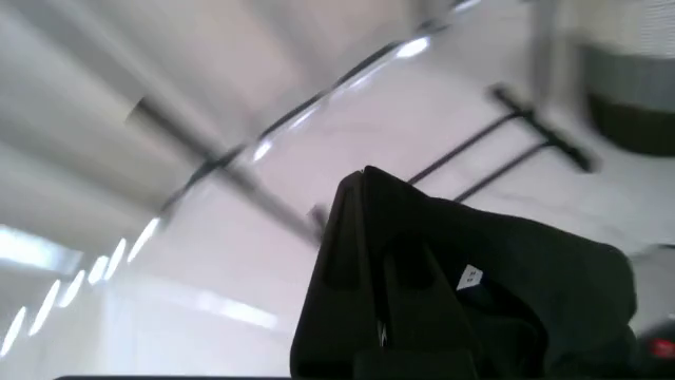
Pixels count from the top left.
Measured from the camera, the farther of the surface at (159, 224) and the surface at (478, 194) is the surface at (159, 224).
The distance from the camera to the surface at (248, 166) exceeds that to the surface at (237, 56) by 21 centimeters.
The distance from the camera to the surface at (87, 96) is 115 centimeters.
